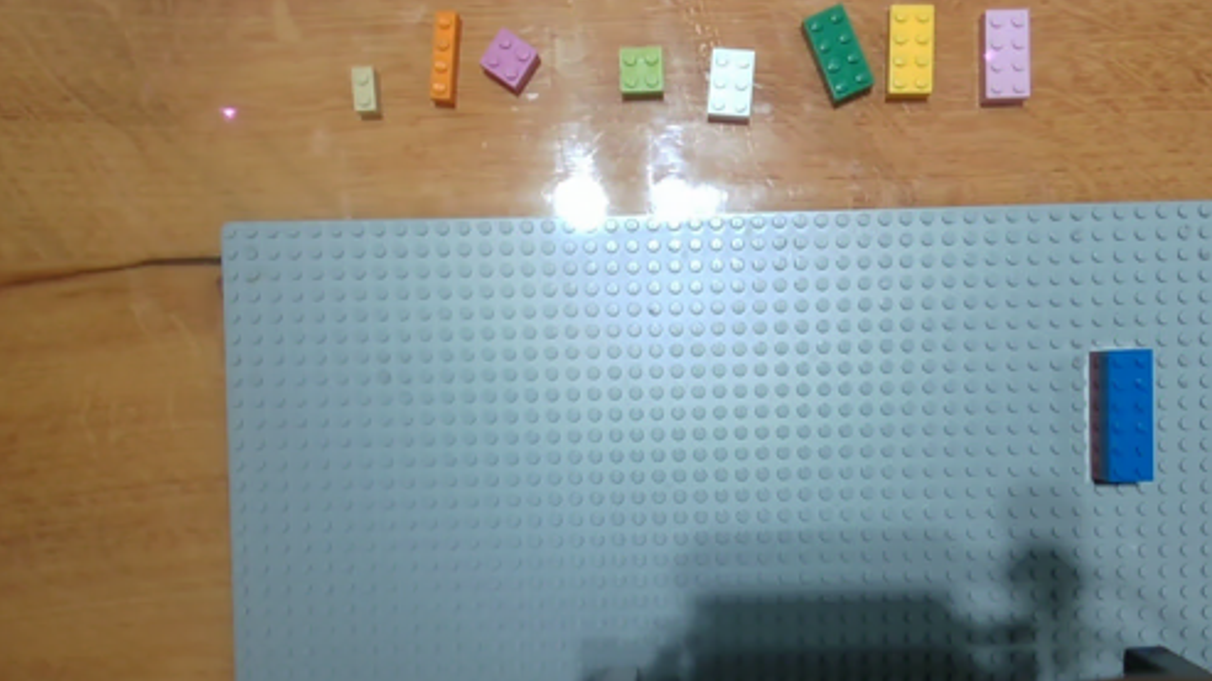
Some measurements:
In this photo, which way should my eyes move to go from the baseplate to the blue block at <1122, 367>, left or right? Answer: Right
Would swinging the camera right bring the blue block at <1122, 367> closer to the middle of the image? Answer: Yes
